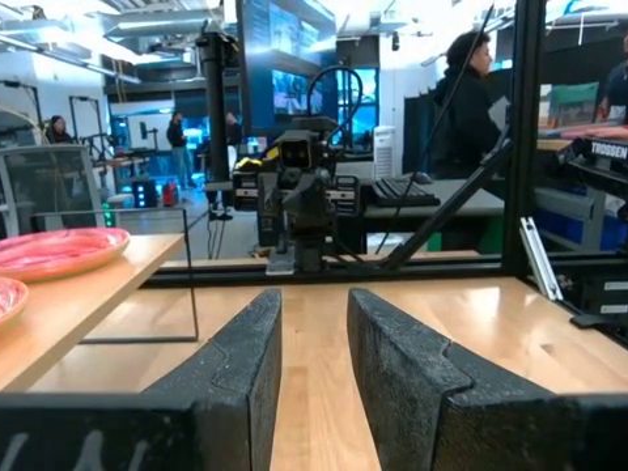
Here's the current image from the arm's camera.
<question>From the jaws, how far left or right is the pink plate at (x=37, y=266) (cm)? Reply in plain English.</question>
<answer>The side-to-side move that centers the gripper on the pink plate at (x=37, y=266) is 22.2 cm to the left.</answer>
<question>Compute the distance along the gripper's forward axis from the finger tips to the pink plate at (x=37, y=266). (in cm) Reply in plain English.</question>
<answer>Looking down the gripper's axis, the fingertips are behind the pink plate at (x=37, y=266) by 24.2 cm.</answer>
